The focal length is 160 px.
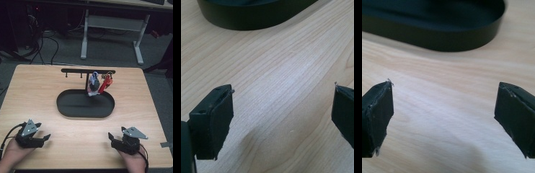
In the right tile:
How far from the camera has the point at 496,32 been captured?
21.3cm

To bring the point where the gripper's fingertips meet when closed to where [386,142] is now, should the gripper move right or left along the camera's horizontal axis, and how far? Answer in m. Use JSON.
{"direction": "left", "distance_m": 0.046}

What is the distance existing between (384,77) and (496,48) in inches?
5.54

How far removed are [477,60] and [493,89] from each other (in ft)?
0.143

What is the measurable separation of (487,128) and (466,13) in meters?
0.190

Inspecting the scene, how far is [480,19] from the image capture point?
0.241m

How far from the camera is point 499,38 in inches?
8.60

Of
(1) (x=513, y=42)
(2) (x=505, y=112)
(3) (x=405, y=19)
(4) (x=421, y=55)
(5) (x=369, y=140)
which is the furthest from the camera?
(3) (x=405, y=19)

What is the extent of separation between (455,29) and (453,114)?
0.134 meters

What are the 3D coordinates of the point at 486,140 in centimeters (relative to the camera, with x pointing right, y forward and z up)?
(3.0, 12.9, -4.4)

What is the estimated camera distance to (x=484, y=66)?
0.599 ft

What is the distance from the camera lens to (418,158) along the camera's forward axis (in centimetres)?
11.6

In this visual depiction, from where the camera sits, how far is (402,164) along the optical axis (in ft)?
0.370

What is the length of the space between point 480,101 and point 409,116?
67 mm

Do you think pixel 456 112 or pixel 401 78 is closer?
pixel 456 112

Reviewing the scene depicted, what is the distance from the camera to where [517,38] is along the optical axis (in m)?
0.220

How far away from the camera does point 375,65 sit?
0.573 feet

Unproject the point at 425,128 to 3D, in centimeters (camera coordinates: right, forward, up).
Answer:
(-2.0, 13.2, -3.5)

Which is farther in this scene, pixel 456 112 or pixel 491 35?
pixel 491 35

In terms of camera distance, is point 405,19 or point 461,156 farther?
point 405,19

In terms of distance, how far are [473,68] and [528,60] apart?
0.068 m

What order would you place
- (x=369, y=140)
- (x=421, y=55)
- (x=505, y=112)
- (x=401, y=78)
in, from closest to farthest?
(x=369, y=140), (x=505, y=112), (x=401, y=78), (x=421, y=55)

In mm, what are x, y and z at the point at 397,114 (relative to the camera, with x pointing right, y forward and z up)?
(-47, 137, -26)

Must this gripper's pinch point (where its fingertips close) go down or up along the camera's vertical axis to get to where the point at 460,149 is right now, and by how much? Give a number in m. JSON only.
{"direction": "down", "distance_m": 0.043}

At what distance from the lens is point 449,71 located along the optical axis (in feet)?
0.573

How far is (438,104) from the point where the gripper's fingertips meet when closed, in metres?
0.037

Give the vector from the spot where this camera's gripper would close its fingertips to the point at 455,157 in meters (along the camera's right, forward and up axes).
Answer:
(0.008, 0.006, -0.047)
